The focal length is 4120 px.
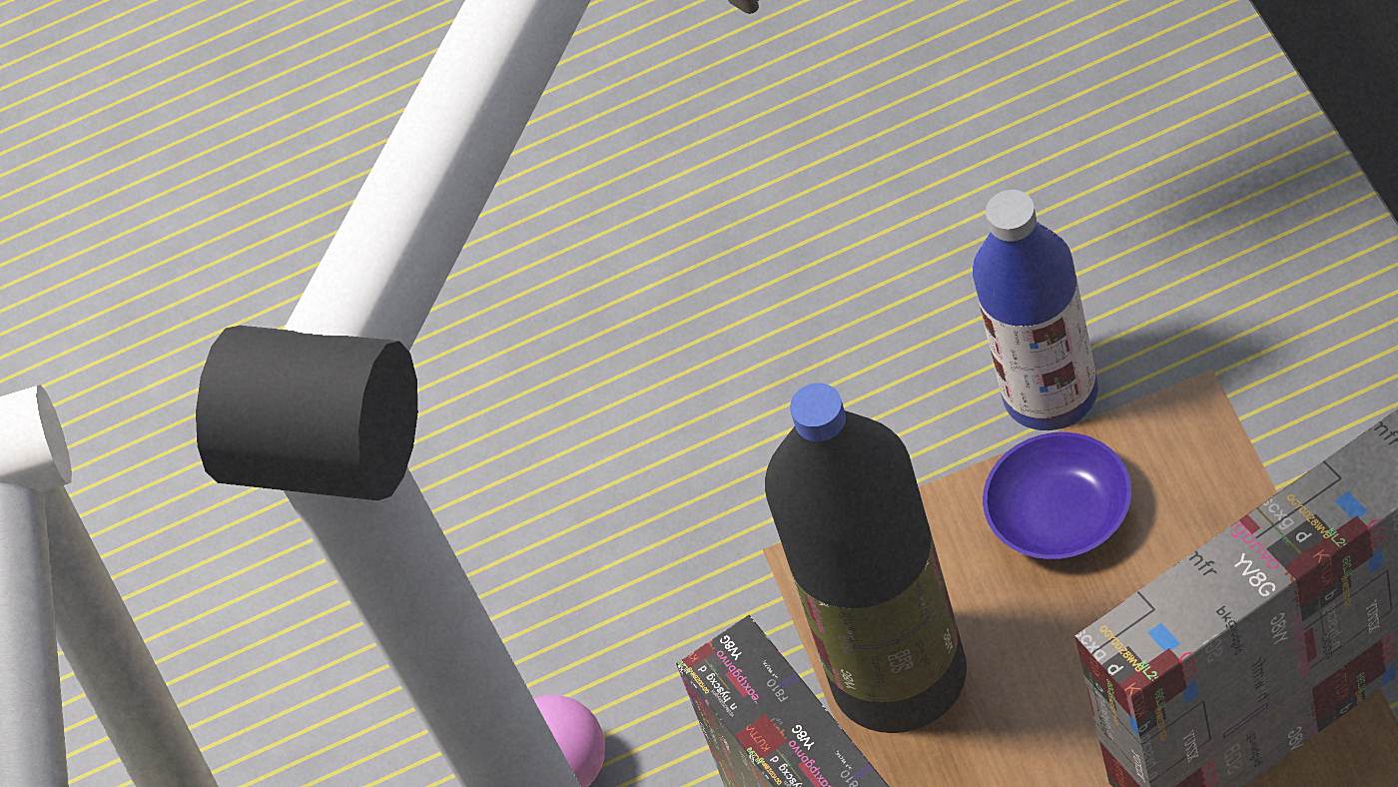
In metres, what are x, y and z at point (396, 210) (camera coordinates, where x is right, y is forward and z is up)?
(-0.143, 1.946, 0.087)

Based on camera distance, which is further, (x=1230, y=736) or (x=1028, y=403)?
(x=1028, y=403)

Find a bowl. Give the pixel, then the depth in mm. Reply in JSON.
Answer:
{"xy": [1056, 495], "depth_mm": 2660}

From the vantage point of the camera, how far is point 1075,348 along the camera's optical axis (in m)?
2.636

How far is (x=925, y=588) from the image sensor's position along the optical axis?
2484 millimetres

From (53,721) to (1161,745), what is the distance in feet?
2.147

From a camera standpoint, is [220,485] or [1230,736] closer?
[1230,736]

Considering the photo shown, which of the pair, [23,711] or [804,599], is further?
[804,599]

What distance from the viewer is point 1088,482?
266.0 cm

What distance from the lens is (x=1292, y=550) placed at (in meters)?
2.395

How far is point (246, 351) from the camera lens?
186.7 cm

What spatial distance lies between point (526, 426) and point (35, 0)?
58.0 cm

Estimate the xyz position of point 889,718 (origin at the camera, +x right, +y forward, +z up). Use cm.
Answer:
(11.9, 257.5, -20.3)

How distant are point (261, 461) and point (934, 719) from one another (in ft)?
2.698

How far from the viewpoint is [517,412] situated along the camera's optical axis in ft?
9.134

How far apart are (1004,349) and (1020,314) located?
0.049m

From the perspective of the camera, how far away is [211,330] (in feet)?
9.429

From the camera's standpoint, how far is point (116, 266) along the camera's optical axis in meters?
2.922
